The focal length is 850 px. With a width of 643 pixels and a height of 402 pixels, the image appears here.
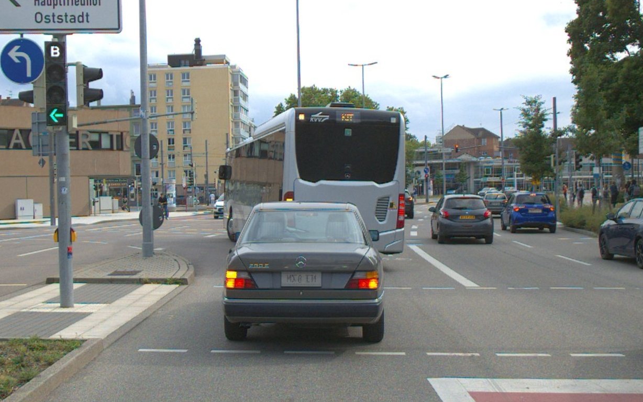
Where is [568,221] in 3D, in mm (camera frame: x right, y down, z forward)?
(10002, 788, 34956)

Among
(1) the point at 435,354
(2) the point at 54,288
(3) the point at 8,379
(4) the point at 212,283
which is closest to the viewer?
(3) the point at 8,379

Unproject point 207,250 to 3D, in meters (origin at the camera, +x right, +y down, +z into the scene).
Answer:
(-3.17, 1.30, 23.29)

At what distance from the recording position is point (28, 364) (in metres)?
7.10

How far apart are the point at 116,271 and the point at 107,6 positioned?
5991 millimetres

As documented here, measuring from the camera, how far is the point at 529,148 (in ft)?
166

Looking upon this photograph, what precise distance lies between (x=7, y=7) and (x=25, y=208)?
49.4 meters

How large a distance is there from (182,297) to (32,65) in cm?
397

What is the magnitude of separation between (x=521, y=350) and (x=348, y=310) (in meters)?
2.03

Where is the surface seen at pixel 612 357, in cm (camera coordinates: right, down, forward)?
(276, 142, 822)

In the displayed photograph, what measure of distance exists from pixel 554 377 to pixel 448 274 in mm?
9189

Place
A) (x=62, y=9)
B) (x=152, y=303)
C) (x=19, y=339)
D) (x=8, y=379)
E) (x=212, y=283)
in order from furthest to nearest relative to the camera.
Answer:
1. (x=212, y=283)
2. (x=152, y=303)
3. (x=62, y=9)
4. (x=19, y=339)
5. (x=8, y=379)

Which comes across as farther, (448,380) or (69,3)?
(69,3)

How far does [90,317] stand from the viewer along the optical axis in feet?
34.6

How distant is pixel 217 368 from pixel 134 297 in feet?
17.4

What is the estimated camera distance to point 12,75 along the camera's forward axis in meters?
11.1

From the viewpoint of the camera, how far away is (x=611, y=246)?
20.3m

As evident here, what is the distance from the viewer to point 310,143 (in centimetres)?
1654

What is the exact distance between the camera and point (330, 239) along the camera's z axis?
8213 millimetres

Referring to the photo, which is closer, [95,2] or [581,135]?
[95,2]

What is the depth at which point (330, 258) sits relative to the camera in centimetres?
784

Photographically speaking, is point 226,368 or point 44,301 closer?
point 226,368

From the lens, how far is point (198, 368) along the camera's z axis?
754 centimetres
